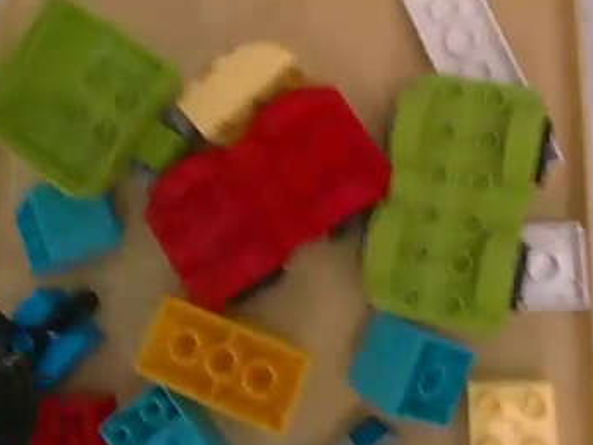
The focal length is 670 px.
Give me the width of the orange-yellow brick, please. 3.4 centimetres
How far is it from the block tray at (588, 289) over to the orange-yellow brick at (224, 365)? 14.7 centimetres
Measure the orange-yellow brick for me, longest side. 6.6 centimetres
